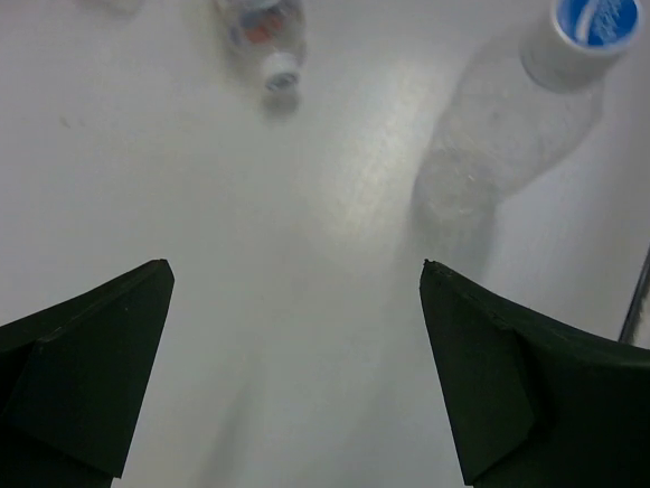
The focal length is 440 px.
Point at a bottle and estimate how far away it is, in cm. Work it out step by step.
Position in the image: (258, 3)
Opposite edges: (225, 27), (302, 6)
Span in pixels = sqrt((302 - 225)^2 + (27 - 6)^2) = 80 px
Actual span ≈ 6.2 cm
Depth = focal length * actual span / span in pixels = 440 * 6.2 / 80 = 34.1 cm
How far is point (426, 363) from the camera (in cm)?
32.4
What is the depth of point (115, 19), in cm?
40.5
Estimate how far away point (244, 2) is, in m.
0.325
